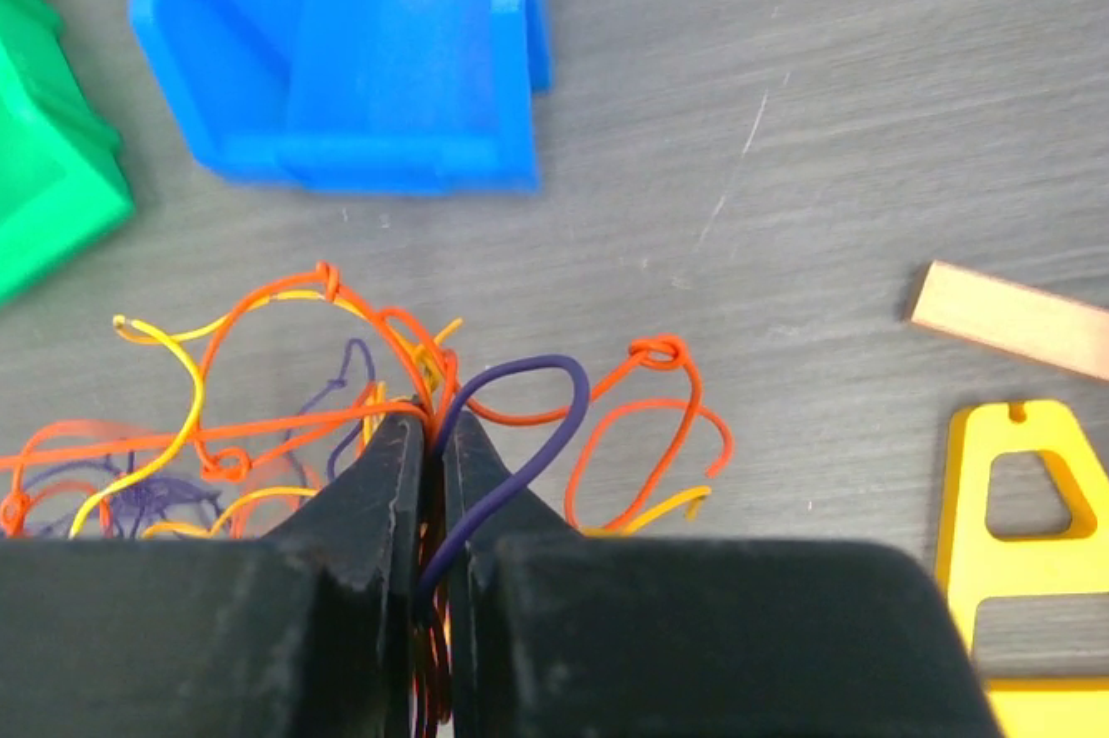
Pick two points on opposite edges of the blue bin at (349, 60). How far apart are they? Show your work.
True size ≈ 17.2 cm
Edge pixels: (152, 67), (549, 67)
Size in pixels = 549 - 152 = 397 px
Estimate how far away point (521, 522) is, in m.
0.085
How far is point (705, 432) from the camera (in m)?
0.311
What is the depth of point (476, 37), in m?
0.353
